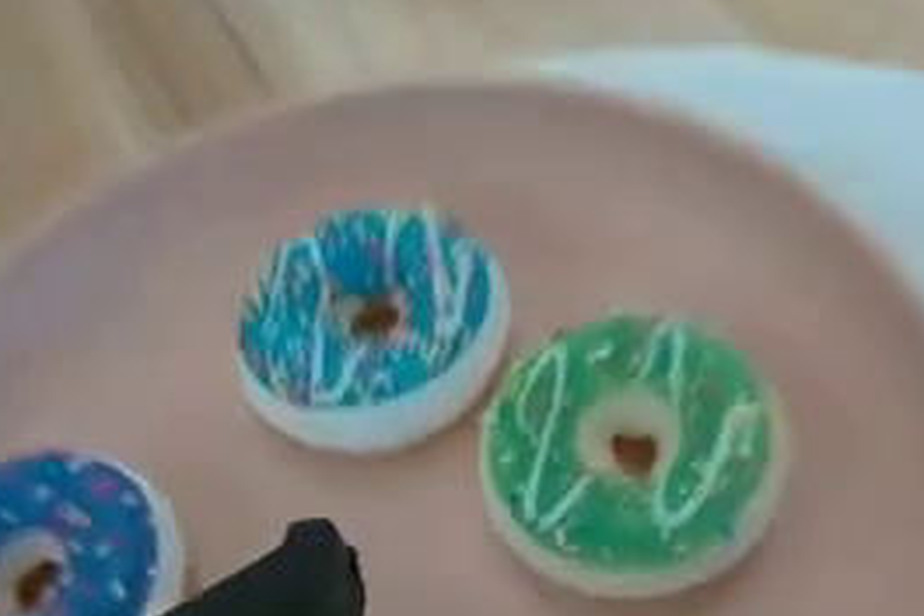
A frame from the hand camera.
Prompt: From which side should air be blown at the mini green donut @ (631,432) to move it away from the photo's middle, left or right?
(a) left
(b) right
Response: a

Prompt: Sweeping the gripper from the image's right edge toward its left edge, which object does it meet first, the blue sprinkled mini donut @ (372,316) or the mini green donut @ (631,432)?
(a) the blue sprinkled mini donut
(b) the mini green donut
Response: b

